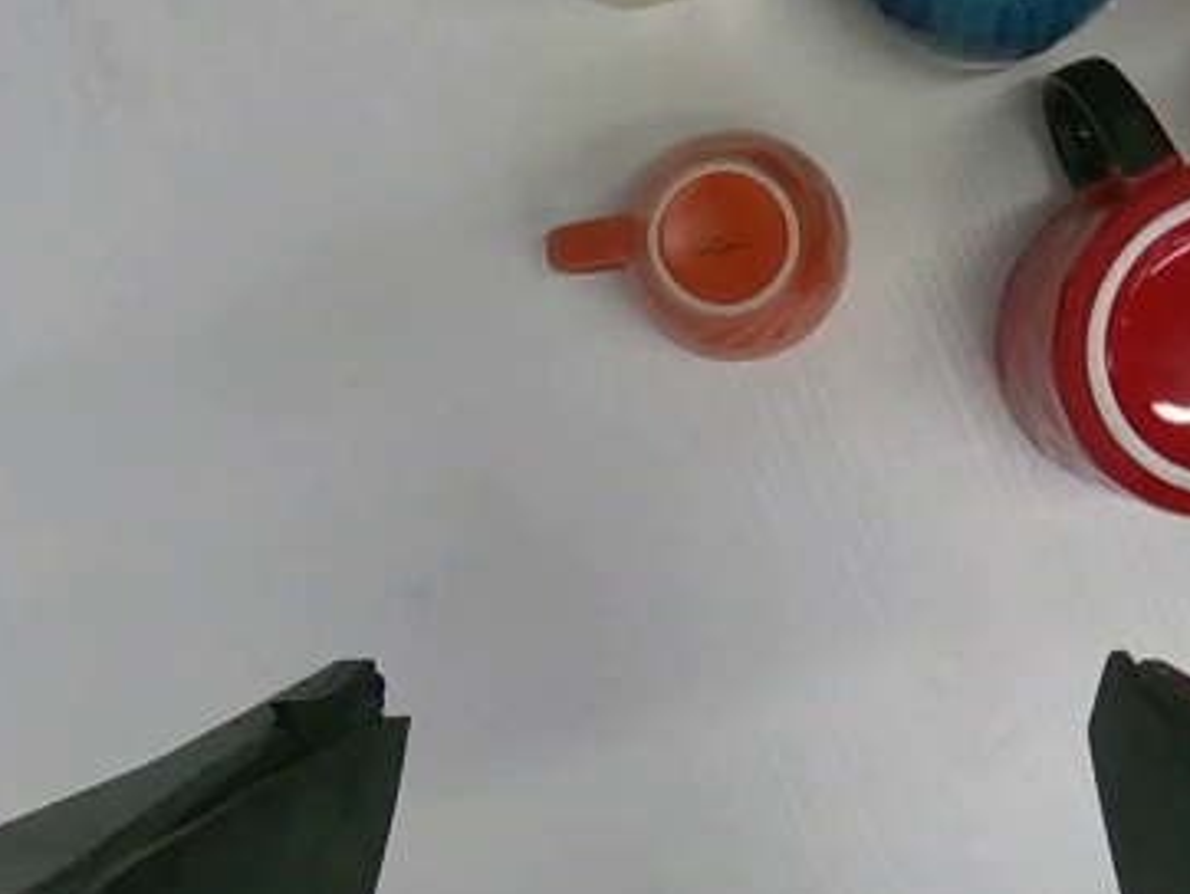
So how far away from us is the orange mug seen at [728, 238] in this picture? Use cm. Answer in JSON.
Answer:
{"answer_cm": 32.2}
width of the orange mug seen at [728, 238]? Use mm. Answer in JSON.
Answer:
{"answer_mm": 60}
